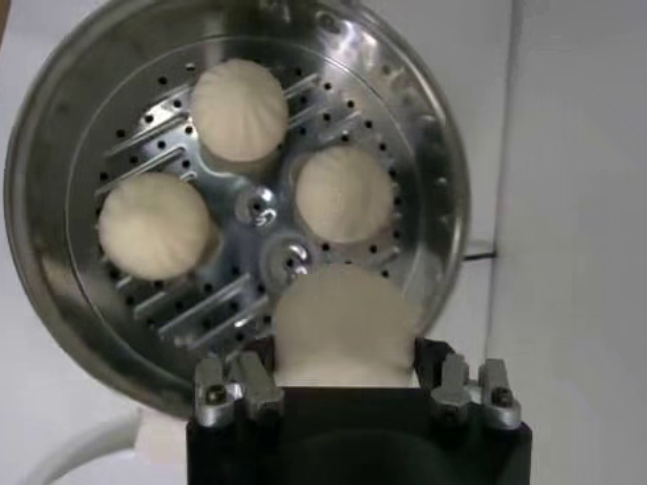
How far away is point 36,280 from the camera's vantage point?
0.252 meters

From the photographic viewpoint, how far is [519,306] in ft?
1.583

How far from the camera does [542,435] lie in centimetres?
41.4

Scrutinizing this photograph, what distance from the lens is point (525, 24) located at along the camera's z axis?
57.3 centimetres

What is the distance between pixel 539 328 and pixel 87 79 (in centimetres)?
46.3

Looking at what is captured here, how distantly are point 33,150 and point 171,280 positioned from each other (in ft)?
0.412

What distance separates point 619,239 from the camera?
0.364 m

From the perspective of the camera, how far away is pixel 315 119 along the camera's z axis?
36.3cm

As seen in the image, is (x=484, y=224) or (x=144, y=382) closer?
(x=144, y=382)

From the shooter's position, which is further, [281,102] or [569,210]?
[569,210]

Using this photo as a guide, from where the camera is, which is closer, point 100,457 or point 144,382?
point 144,382

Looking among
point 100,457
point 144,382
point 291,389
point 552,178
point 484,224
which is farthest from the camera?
point 484,224

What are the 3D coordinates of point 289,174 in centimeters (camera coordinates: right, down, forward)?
(-2.8, -5.6, 35.6)

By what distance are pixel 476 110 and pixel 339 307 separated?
43.9 centimetres

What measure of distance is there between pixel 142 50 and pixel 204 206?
129 millimetres

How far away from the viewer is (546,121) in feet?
1.621

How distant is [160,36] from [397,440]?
32.5 cm

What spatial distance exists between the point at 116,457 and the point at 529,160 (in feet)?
1.828

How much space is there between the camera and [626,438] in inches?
12.84

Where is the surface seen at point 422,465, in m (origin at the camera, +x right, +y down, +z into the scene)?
(0.029, 0.065, 0.124)

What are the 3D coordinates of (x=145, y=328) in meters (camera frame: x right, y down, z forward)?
(-0.135, 0.065, 0.325)

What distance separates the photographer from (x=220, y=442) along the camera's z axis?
0.444ft

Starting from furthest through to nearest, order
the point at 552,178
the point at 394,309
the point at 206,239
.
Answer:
1. the point at 552,178
2. the point at 206,239
3. the point at 394,309
